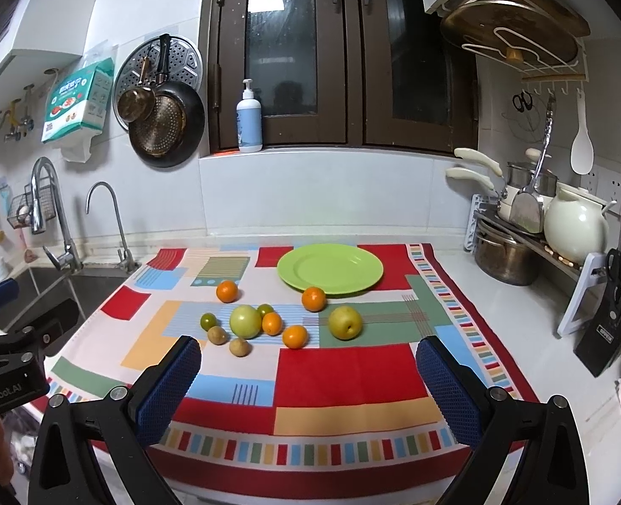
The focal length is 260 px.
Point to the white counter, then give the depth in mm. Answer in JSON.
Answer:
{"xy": [513, 320], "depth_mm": 369}

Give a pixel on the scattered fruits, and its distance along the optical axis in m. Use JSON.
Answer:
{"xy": [246, 322], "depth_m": 0.353}

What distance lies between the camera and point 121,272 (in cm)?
58.1

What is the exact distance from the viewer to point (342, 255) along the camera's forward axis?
0.60 meters

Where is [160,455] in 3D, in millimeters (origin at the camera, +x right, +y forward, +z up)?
(-158, 177, -213)

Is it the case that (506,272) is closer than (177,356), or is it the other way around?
(177,356)

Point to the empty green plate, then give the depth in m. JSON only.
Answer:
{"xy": [329, 269], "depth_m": 0.555}

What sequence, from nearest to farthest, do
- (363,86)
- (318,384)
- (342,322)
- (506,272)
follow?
(318,384) < (342,322) < (506,272) < (363,86)

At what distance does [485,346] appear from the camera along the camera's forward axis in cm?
32.0

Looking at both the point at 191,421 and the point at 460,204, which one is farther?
the point at 460,204

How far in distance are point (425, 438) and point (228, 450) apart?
0.21 metres

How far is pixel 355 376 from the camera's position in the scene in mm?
300

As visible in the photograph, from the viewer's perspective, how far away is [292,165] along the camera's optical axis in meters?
0.59

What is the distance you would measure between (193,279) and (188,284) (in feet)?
0.07

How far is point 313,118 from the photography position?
23.71 inches

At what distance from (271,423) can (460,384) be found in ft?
0.78

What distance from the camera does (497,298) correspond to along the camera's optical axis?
43.6 centimetres

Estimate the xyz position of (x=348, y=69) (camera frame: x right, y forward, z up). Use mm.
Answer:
(97, 546, 468)

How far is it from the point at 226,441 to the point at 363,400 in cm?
16.1

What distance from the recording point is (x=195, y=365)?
98 millimetres
